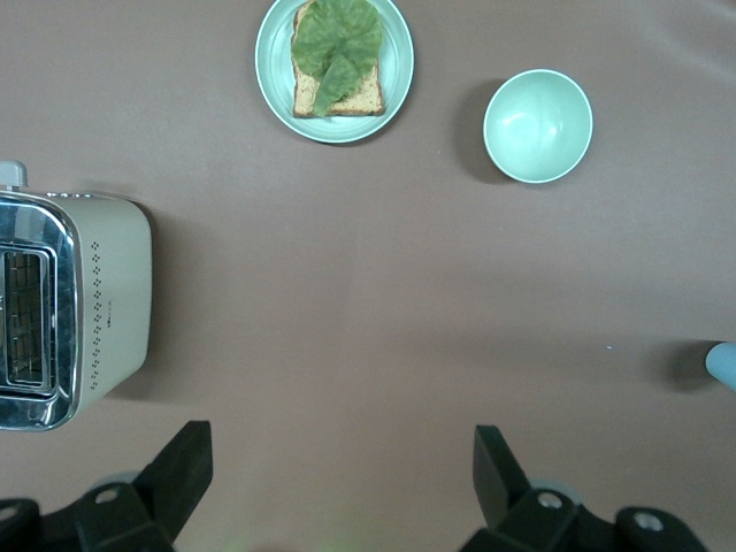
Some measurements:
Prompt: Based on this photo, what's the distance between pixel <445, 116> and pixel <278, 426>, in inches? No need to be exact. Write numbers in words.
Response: twenty inches

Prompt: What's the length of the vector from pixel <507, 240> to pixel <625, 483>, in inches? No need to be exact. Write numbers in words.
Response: seventeen inches

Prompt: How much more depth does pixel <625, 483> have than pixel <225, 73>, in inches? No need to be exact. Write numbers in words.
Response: four inches

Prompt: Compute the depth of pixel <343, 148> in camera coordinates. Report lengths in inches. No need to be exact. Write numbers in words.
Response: twenty-three inches

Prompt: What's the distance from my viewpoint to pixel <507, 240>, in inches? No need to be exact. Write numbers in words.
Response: twenty-four inches

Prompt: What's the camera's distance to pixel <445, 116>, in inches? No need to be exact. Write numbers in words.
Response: twenty-three inches

